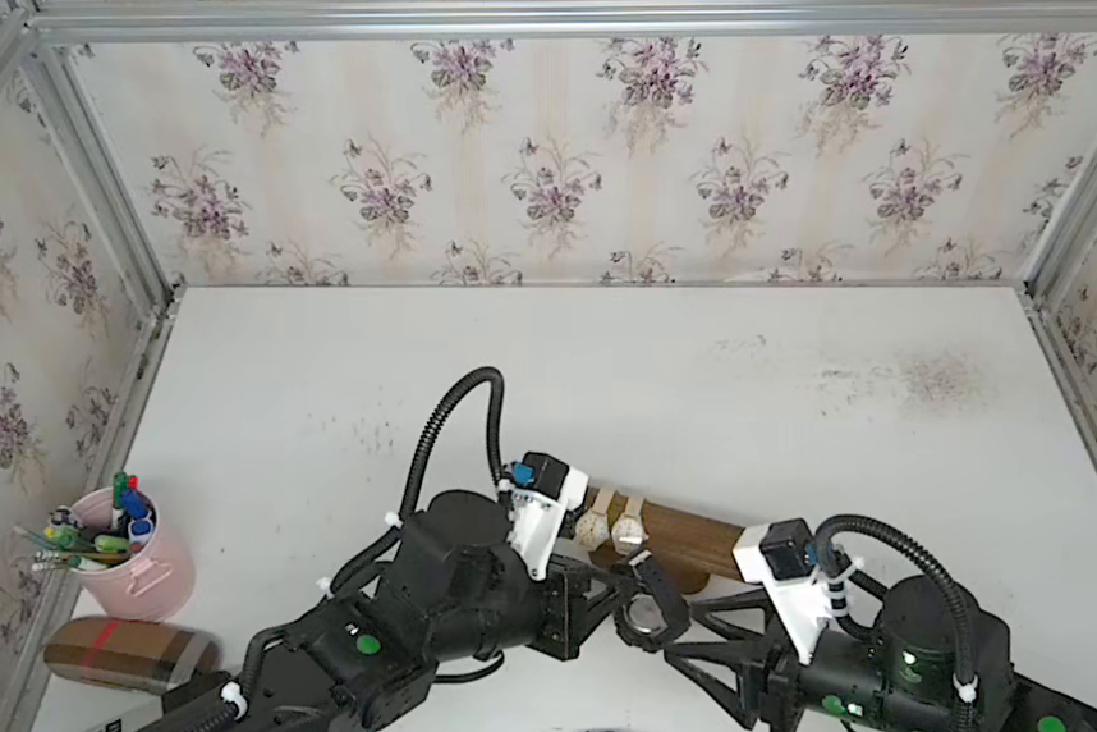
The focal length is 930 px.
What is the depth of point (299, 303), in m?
1.231
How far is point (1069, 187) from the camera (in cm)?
115.7
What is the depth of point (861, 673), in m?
0.617
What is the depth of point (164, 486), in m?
1.084
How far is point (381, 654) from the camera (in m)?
0.586
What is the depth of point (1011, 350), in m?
1.164
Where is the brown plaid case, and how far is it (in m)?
(124, 653), 0.866 m
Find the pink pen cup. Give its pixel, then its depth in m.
(114, 539), 0.842 m
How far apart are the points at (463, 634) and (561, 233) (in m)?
0.668
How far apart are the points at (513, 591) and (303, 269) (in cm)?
70.4
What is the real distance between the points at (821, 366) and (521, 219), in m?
0.416
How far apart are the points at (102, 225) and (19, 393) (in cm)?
25.2
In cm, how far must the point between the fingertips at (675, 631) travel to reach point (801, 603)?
11.6
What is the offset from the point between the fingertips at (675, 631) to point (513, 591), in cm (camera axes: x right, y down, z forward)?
-12.0, -3.6, -2.6
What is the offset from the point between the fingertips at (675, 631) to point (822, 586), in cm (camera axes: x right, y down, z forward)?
8.8, -5.2, -8.4
